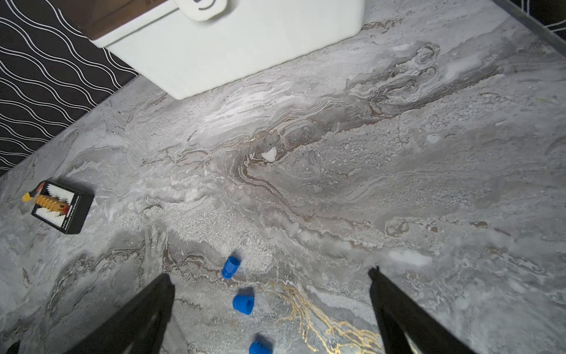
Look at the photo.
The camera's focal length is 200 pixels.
Q: Tell me the distance from the camera to pixel <65, 287>. Tell me briefly.
A: In camera coordinates, pixel <65, 287> has a depth of 12.9 inches.
Q: Pixel <45, 62> — depth? Tell me briefly.
A: Pixel <45, 62> is at a depth of 15.8 inches.
Q: please estimate depth for pixel <290, 333>
Tell me briefly.
A: The range from the camera to pixel <290, 333> is 7.9 inches.
Q: Are the camera and pixel <138, 252> separated by more than 30 inches? (yes/no)
A: No.
Q: When you look at this photo, can you tell me which of the two, pixel <358, 32> or pixel <368, 128>, is positioned farther away from the camera that took it? Answer in a sentence.
A: Depth comparison of pixel <358, 32> and pixel <368, 128>: the farther is pixel <358, 32>.
Q: Compute the depth of pixel <484, 73> in camera coordinates. Tell me briefly.
A: Pixel <484, 73> lies at roughly 8.0 inches from the camera.
